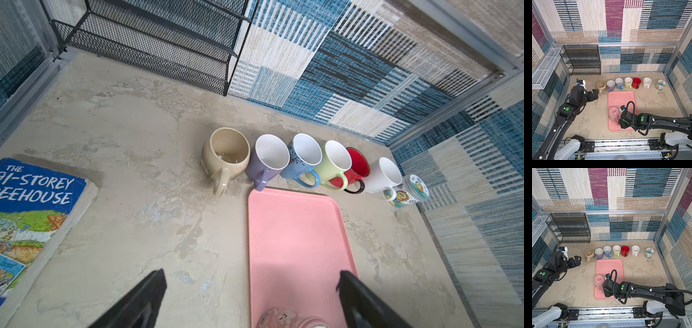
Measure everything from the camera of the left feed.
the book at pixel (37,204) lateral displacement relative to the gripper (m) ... 0.307 to the left
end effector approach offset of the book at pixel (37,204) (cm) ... 15.1
